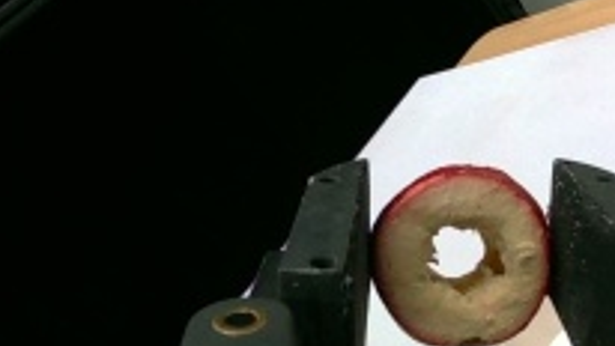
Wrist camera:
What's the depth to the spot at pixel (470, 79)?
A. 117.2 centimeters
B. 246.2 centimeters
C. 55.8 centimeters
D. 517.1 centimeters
C. 55.8 centimeters
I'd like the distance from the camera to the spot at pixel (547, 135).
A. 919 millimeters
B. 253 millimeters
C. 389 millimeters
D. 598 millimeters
C. 389 millimeters
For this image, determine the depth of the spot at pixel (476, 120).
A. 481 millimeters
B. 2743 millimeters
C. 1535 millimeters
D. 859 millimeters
A. 481 millimeters
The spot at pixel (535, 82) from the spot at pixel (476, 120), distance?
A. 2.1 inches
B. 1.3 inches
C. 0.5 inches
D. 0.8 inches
A. 2.1 inches
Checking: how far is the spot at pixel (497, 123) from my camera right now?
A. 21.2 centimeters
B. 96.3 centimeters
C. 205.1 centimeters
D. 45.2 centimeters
D. 45.2 centimeters
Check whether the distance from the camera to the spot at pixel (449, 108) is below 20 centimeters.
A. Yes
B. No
B. No
